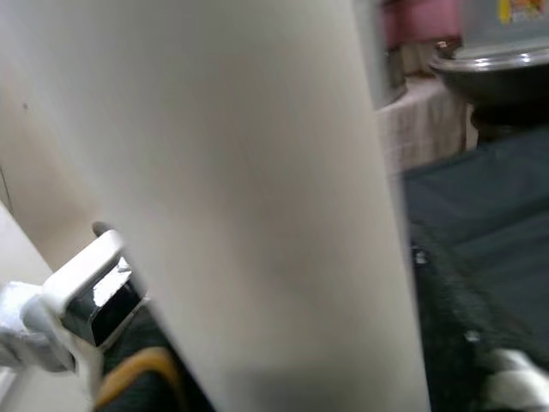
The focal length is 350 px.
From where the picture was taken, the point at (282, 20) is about 2 inches away.
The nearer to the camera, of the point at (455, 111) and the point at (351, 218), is the point at (351, 218).
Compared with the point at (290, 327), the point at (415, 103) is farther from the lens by 27 inches.
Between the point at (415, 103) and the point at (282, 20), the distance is 31 inches.
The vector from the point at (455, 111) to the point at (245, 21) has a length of 34 inches.
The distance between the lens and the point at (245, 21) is 2 inches.
